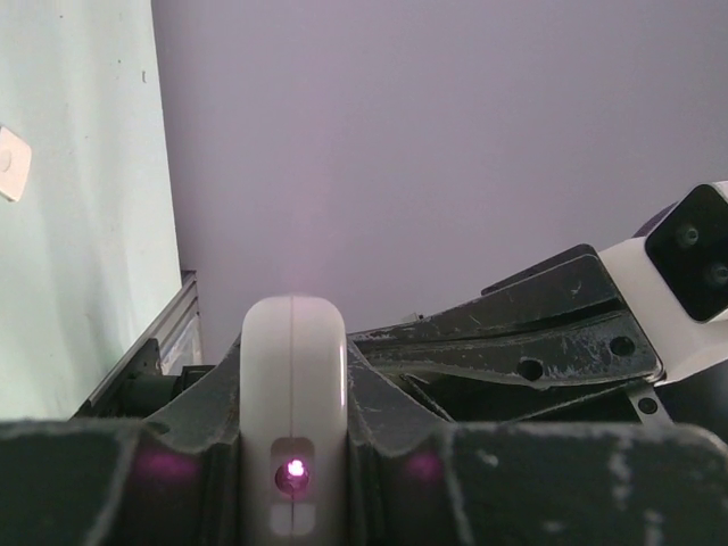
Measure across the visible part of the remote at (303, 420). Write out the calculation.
Actual size ≈ 1.7 cm
Endpoints: (239, 420), (346, 420)
Size in the image = 346 - 239 = 107 px
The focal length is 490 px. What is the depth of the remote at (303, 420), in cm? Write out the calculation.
Distance = focal length × actual size / size in the image = 490 × 1.7 / 107 = 7.8 cm
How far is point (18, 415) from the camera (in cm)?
38.8
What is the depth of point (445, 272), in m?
0.797
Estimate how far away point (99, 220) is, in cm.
51.7
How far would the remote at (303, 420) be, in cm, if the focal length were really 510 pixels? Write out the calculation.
Distance = focal length × actual size / size in the image = 510 × 1.7 / 107 = 8.1 cm
